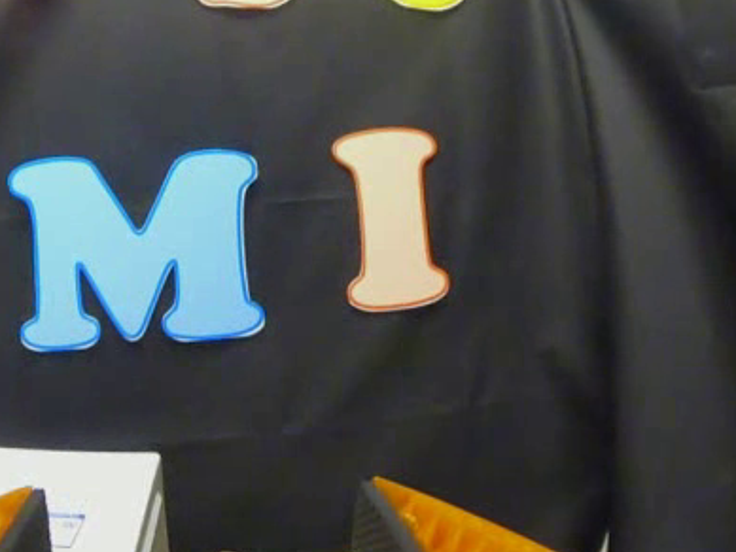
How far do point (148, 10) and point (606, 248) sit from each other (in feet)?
2.55

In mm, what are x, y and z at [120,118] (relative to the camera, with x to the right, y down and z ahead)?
(-330, -247, 750)

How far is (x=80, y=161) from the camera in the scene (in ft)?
2.42

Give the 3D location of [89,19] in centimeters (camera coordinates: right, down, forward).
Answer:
(-37.5, -41.8, 72.4)

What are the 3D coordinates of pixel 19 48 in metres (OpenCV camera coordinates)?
(-0.472, -0.370, 0.693)

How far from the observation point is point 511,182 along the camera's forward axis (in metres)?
0.93

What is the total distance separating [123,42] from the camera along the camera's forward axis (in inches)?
29.24

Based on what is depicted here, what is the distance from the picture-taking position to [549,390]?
3.124 feet

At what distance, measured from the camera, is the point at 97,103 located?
2.419 ft

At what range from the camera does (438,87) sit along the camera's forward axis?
0.89 metres

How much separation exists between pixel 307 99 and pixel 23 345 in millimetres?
565

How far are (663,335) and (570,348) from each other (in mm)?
175

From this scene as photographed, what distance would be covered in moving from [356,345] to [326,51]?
48.4 cm

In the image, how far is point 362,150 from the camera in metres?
0.86

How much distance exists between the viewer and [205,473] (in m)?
0.82

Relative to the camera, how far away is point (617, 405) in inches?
32.92

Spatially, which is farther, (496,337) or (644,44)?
(496,337)

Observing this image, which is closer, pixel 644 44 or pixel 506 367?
pixel 644 44

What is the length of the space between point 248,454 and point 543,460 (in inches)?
19.28

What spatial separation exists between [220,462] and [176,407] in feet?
0.38
